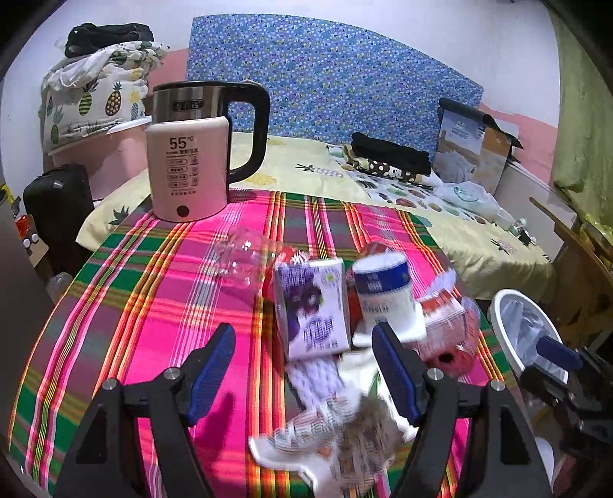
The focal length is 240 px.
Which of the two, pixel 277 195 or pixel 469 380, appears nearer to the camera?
pixel 469 380

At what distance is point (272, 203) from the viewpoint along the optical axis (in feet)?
1.37

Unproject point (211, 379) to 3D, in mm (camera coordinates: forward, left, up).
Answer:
(79, 36, -45)

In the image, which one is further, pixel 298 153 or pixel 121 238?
pixel 298 153

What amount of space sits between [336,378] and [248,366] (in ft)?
0.25

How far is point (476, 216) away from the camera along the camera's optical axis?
3.009 ft

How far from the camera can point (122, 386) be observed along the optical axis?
0.06m

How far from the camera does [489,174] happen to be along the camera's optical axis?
3.236ft

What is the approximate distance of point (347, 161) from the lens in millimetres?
1134

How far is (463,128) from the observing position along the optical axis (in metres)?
0.95

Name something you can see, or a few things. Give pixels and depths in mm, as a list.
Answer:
- purple carton (312, 310): 167 mm
- red can (461, 364): 177 mm
- crumpled paper wrapper (337, 433): 106 mm

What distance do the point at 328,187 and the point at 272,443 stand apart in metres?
0.75

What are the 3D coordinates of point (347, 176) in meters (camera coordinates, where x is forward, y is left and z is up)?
(0.913, -0.182, 0.361)

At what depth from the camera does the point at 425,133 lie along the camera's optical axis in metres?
1.23

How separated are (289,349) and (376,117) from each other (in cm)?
146.2

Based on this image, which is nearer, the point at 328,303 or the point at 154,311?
the point at 328,303

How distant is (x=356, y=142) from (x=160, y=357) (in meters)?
1.17

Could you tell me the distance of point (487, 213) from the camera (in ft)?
2.96
